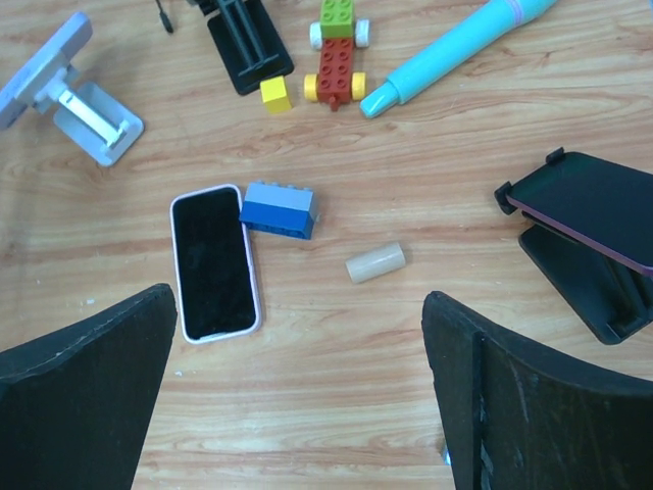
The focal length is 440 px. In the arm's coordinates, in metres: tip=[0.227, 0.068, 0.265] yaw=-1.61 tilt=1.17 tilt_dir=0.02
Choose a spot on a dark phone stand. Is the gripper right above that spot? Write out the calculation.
Dark phone stand: pixel (616, 298)
Where the gripper would land: (355, 342)
Offset right in the image ≈ 0.215 m
Offset up in the image ≈ 0.030 m
Image right, in the arm's axes = (cos(yaw), sin(yaw)) = (cos(-1.61), sin(-1.61)) = (-0.039, -0.999)
Image up, in the arm's axes = (-sin(yaw), cos(yaw)) = (0.999, -0.039)
Move = offset right · image right + offset up · image up = 0.215 · (-0.039, -0.999) + 0.030 · (0.999, -0.039) = (0.022, -0.216) m
New position = tip + move = (0.227, 0.068) + (0.022, -0.216) = (0.249, -0.148) m
Distance to move = √(0.022² + (-0.216)²) = 0.217 m
Lined up (within 0.02 m)? 0.217 ≥ 0.02, so no
